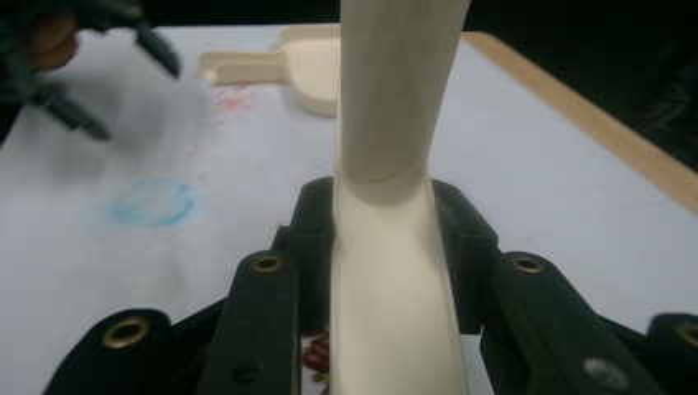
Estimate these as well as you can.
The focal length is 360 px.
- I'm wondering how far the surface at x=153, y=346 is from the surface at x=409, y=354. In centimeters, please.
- 4.5 cm
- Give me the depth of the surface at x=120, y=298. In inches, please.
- 7.4 in
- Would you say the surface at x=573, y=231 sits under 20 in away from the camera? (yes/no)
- yes
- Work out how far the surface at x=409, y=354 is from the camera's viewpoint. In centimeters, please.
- 7.0 cm
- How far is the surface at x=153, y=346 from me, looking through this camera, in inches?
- 2.2 in
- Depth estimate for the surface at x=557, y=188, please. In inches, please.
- 11.5 in
